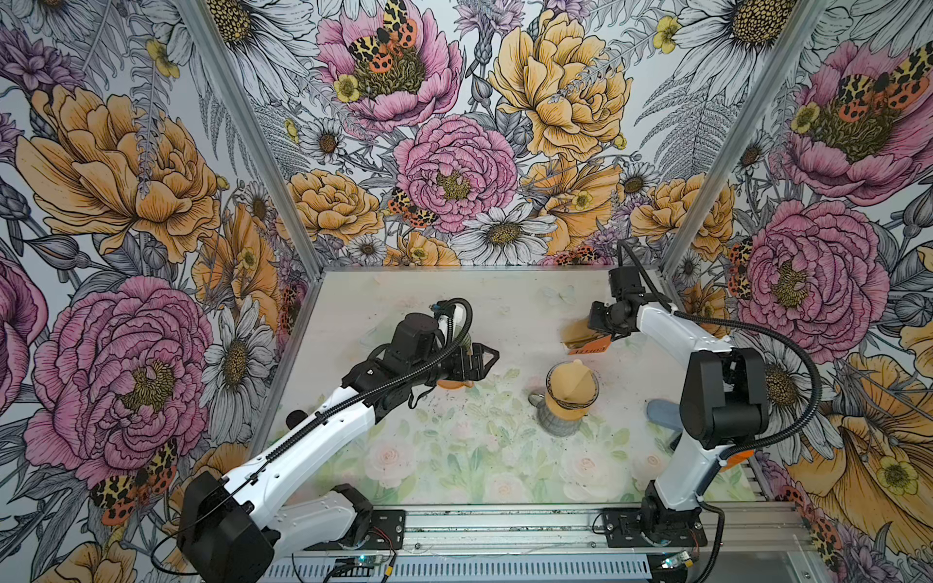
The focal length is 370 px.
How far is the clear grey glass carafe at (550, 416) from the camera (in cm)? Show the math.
Opposite edges: (527, 401), (574, 432)
True span ≈ 12.7 cm
Apparent span = √((574 - 527)² + (432 - 401)²) = 56 px
Depth = focal length · true span / apparent span = 370 · 12.7 / 56 = 83.9 cm
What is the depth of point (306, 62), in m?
0.82
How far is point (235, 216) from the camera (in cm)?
87.6
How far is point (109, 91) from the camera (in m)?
0.57
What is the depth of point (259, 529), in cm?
40.0
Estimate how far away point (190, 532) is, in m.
0.41
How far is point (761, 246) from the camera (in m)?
0.88
